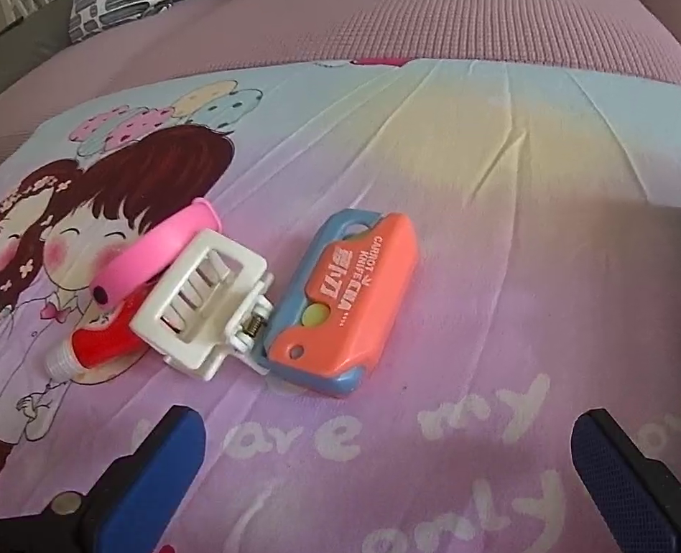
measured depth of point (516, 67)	268 mm
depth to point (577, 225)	164 mm
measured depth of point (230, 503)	128 mm
